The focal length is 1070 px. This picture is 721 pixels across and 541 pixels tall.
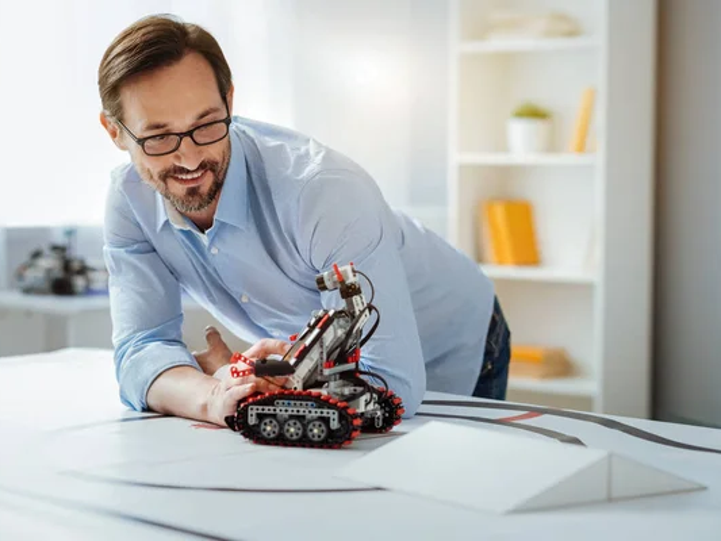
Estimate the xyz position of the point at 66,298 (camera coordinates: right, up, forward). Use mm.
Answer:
(-1002, -95, 3673)

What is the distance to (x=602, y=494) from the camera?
1.14 m

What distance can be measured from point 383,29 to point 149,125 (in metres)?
3.03

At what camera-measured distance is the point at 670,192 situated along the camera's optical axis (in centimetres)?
382

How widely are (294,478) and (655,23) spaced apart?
9.55 feet

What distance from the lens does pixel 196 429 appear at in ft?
5.13

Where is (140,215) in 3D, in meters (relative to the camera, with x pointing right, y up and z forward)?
(-0.38, 0.10, 1.87)

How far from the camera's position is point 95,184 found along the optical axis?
12.7 feet

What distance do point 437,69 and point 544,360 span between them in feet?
4.39

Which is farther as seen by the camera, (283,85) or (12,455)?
(283,85)

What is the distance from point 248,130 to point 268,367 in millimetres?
597

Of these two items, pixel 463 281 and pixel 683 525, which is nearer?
pixel 683 525

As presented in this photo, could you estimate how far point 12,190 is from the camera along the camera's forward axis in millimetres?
3685

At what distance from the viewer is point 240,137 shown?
6.00ft

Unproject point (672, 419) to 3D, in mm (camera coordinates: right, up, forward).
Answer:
(1104, -528, 3795)

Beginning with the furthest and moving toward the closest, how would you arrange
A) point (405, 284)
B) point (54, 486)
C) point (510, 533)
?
point (405, 284), point (54, 486), point (510, 533)

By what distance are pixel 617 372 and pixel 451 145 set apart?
3.36 feet

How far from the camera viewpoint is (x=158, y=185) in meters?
1.72

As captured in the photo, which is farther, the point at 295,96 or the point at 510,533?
the point at 295,96

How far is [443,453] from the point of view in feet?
4.14

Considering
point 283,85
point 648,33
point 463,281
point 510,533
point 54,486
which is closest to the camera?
point 510,533

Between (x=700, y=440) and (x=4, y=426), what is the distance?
100 cm

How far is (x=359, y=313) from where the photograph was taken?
4.84 feet
